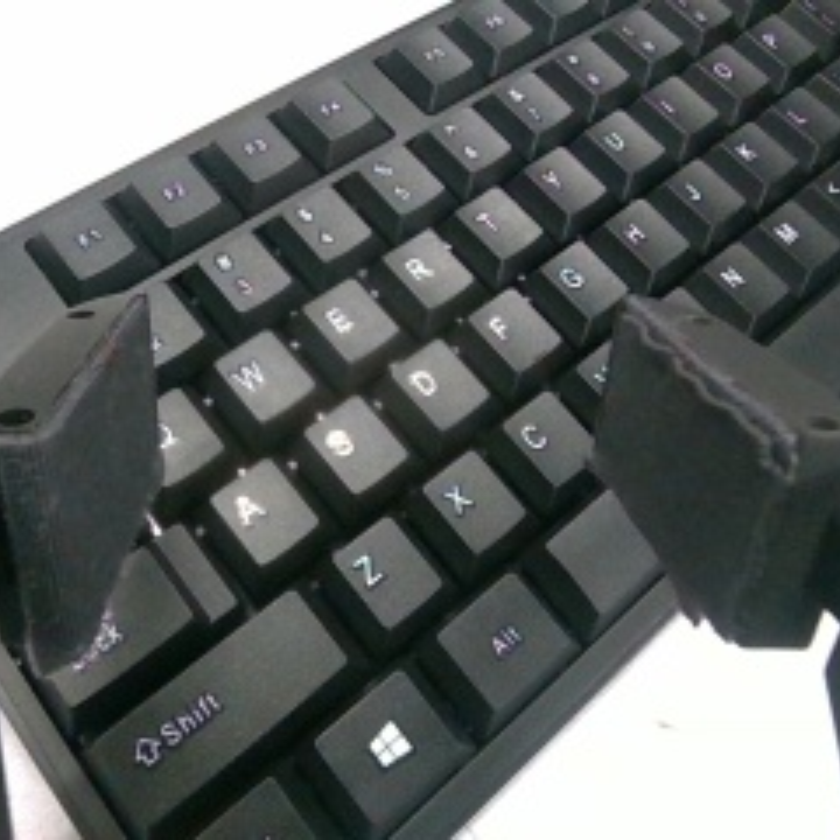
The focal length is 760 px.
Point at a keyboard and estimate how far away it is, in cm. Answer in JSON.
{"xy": [386, 239], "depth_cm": 14.9}
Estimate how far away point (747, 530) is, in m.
0.072
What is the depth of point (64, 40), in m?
0.183
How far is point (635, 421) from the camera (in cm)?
9.0
